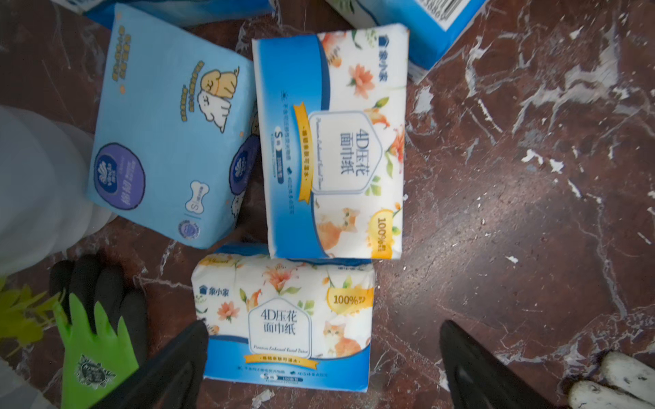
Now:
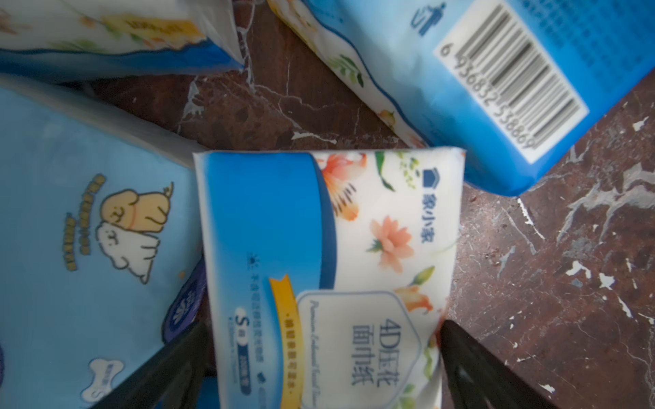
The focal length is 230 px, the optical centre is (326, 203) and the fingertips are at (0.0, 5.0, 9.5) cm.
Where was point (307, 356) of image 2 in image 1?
[315, 154]
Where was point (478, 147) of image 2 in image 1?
[415, 26]
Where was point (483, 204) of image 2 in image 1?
[451, 105]
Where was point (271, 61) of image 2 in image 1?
[293, 7]
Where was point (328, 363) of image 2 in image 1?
[327, 159]
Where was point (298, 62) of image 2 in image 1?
[311, 7]
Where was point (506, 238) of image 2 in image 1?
[471, 131]
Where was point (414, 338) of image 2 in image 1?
[377, 143]
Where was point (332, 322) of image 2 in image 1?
[328, 131]
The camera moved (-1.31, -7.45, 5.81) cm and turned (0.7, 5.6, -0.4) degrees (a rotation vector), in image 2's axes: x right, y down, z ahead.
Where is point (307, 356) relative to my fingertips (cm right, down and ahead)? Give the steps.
Same point in image 1: (315, 154)
Lens distortion: small
Corrected for the turn = (315, 154) rotated by (-0.7, -5.6, 0.4) degrees = (293, 156)
Disparity in y = 156 - 356 = -200 px
Pixels from centre = 156 - 203 = -47 px
Depth = (focal length * move down - pixels from centre * move ahead) / disparity = (230 * (-7.45) - (-47) * 5.81) / (-200) = (-1713.5 - (-273.07)) / (-200) = -1440.43 / (-200) = 7.2 cm
Right of the camera: about -0.6 cm
Down from the camera: about 4.5 cm
Offset = (right, down, depth) - fingertips = (-0.6, 4.5, 7.2) - (0.0, 5.0, 9.5) = (-0.6, -0.5, -2.3) cm
Would the fingertips close on that exact spot? maybe
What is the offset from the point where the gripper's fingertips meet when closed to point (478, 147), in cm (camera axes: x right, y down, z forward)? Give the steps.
Same point in image 1: (415, 26)
Lens distortion: small, but non-square pixels can throw off triangulation
Depth by eye: about 7.7 cm
Right of the camera: about 5.1 cm
Down from the camera: about -1.7 cm
Offset = (right, down, depth) - fingertips = (5.1, -1.7, 7.7) - (0.0, 5.0, 9.5) = (5.1, -6.7, -1.8) cm
Would the fingertips close on that exact spot? no
